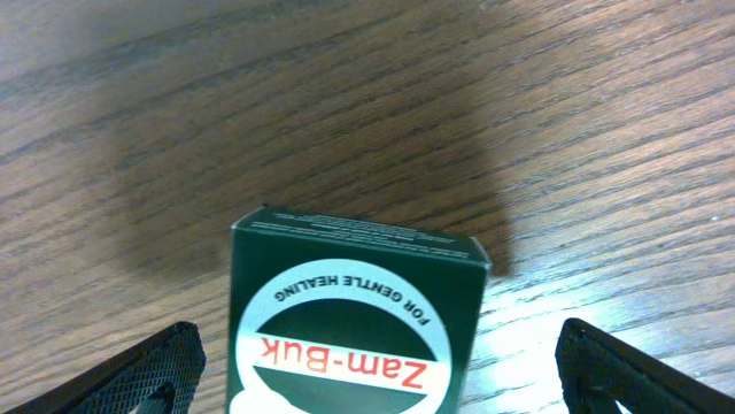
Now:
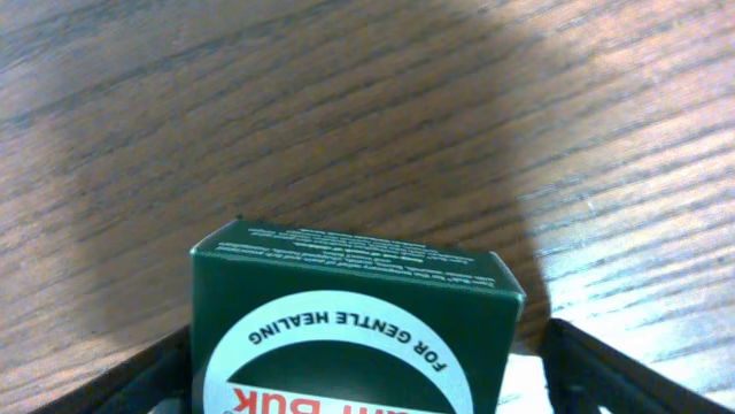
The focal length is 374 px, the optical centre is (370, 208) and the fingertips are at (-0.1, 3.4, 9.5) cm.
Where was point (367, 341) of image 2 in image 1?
[367, 300]
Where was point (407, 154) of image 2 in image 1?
[402, 155]
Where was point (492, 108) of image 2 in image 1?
[471, 119]
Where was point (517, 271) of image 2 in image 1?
[492, 253]
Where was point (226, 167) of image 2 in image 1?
[256, 164]
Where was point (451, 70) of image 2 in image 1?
[439, 88]
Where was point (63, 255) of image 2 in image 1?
[120, 235]
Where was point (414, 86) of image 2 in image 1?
[408, 101]
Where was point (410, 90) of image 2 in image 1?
[405, 104]
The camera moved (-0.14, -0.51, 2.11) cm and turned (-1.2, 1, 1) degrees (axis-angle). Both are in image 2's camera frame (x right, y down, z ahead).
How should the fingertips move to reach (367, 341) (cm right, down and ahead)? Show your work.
In image 1: (367, 300)
Lens distortion: small
With the camera's turn undone = (367, 300) rotated by (1.2, -1, -1) degrees = (362, 292)
Parallax in y = 292 - 341 = -49 px
Pixels from centre = 292 - 208 = 84 px
Depth = (focal length * move down - pixels from centre * move ahead) / parallax = (374 * (-0.51) - 84 * 2.11) / (-49) = (-190.74 - 177.24) / (-49) = -367.98 / (-49) = 7.5 cm
Right of the camera = (x - centre x) * depth / focal length = (367 - 370) * 7.5 / 374 = -0.1 cm
Down from the camera = (y - centre y) * depth / focal length = (341 - 208) * 7.5 / 374 = 2.7 cm
Offset = (right, down, depth) - fingertips = (-0.1, 2.7, 7.5) - (-0.1, 3.4, 9.5) = (0.0, -0.7, -2.0) cm
If I closed now, would that point be between the fingertips? maybe
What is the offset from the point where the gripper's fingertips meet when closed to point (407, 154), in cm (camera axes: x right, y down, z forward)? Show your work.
In image 1: (402, 155)
Lens distortion: small
With the camera's turn undone = (402, 155) rotated by (1.2, -1, -1) degrees = (395, 147)
Parallax in x = 395 - 407 = -12 px
Pixels from centre = 395 - 370 = 25 px
Depth = (focal length * move right - pixels from centre * move ahead) / parallax = (374 * (-0.14) - 25 * 2.11) / (-12) = (-52.36 - 52.75) / (-12) = -105.11 / (-12) = 8.8 cm
Right of the camera = (x - centre x) * depth / focal length = (407 - 370) * 8.8 / 374 = 0.9 cm
Down from the camera = (y - centre y) * depth / focal length = (154 - 208) * 8.8 / 374 = -1.3 cm
Offset = (right, down, depth) - fingertips = (0.9, -1.3, 8.8) - (-0.1, 3.4, 9.5) = (1.0, -4.7, -0.7) cm
If I closed now, would that point be between the fingertips? no
